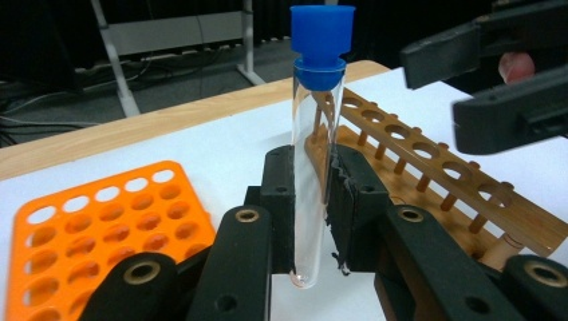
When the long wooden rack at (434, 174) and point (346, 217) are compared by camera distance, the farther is the long wooden rack at (434, 174).
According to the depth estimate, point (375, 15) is 1364 mm from the camera.
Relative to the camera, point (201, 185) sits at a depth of 315 mm.
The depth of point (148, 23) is 1463 mm.
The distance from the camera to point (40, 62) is 1354 mm.
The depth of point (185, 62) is 2038 mm.
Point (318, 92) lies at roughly 68 mm from the camera.
